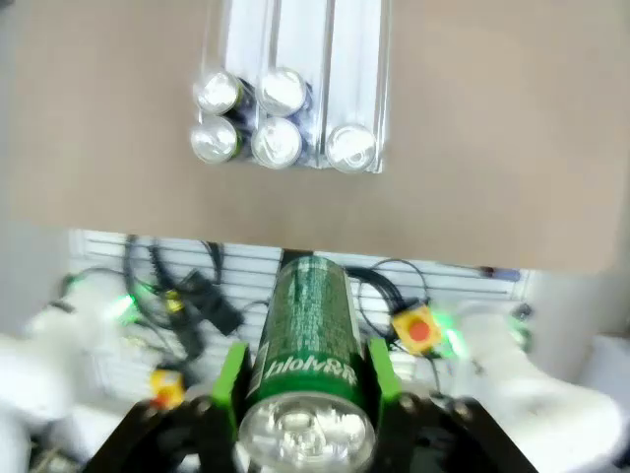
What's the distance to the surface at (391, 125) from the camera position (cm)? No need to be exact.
47 centimetres
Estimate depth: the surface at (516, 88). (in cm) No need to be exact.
44 centimetres
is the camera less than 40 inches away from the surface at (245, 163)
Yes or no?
yes
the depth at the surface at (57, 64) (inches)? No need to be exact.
18 inches
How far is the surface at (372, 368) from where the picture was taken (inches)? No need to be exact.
5 inches
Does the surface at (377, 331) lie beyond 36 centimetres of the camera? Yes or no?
yes
